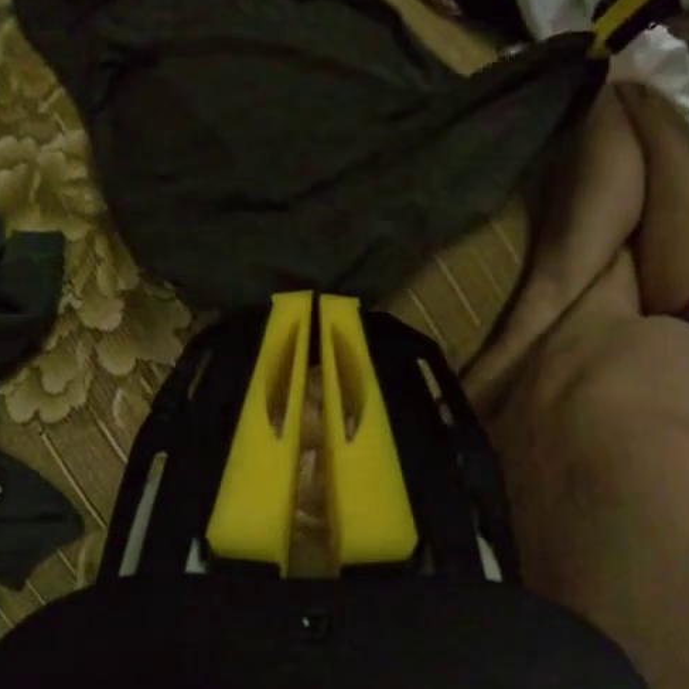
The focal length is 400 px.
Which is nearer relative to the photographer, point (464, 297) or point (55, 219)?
point (55, 219)

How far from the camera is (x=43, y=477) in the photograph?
0.29 meters

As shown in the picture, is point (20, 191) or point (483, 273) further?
point (483, 273)

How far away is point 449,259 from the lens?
462mm

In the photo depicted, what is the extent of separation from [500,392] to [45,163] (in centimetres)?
57.1

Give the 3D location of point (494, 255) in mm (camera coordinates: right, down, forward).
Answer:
(194, -113, 486)

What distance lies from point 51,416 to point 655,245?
28.22 inches

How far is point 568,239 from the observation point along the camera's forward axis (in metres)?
0.45

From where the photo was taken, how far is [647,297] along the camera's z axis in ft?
1.40

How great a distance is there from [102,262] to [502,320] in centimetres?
46.2

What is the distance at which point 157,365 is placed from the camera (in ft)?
1.16

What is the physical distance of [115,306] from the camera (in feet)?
1.14

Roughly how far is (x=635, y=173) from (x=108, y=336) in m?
0.65

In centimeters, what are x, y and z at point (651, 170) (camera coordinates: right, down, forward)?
(40.9, -22.0, 40.6)

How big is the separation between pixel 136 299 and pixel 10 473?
0.693ft

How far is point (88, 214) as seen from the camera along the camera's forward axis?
13.61 inches

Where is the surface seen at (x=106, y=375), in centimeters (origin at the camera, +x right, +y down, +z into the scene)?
(-22.6, 3.2, 33.9)

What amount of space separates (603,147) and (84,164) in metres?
0.63

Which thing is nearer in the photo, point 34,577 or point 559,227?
point 34,577

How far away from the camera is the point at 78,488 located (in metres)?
0.31

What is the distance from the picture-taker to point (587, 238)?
0.44 meters
